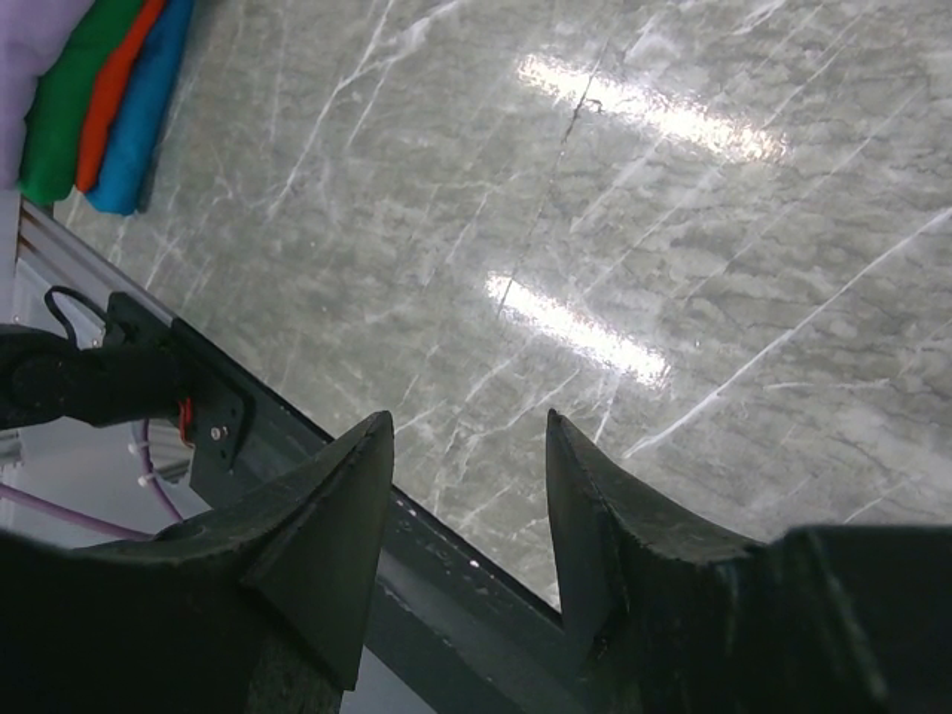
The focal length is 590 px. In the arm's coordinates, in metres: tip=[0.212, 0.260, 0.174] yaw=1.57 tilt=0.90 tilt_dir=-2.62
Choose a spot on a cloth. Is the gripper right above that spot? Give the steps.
Cloth: pixel (37, 29)
Spot straight below the gripper: (658, 356)
Offset right in the image ≈ -0.375 m
Offset up in the image ≈ 0.199 m
Image right, in the arm's axes = (cos(yaw), sin(yaw)) = (cos(1.57), sin(1.57)) = (0.001, 1.000)
Image up, in the arm's axes = (-sin(yaw), cos(yaw)) = (-1.000, 0.001)
Move = offset right × image right + offset up × image up = -0.375 × (0.001, 1.000) + 0.199 × (-1.000, 0.001) = (-0.199, -0.375) m
Target = tip + move = (0.212, 0.260) + (-0.199, -0.375) = (0.013, -0.115) m
Length of the move = √((-0.199)² + (-0.375)²) = 0.425 m
Lined up (within 0.02 m)? 0.425 ≥ 0.02, so no
